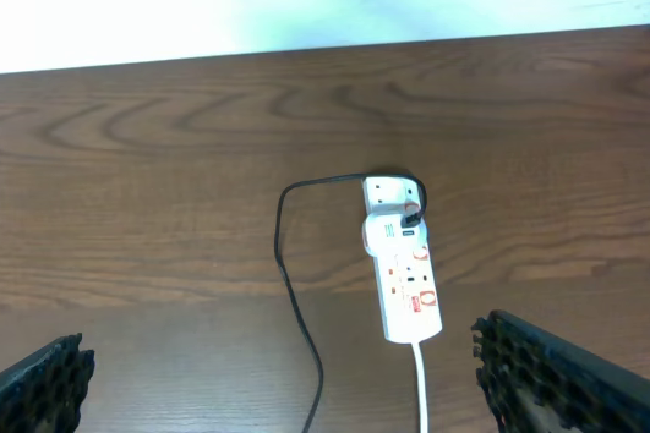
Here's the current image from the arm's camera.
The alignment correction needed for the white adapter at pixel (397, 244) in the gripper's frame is 5.8 inches right and 6.0 inches down.
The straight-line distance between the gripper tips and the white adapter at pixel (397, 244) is 15.3 inches.
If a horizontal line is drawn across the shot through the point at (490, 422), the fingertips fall above it.
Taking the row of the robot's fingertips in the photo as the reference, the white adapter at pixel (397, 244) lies above it.
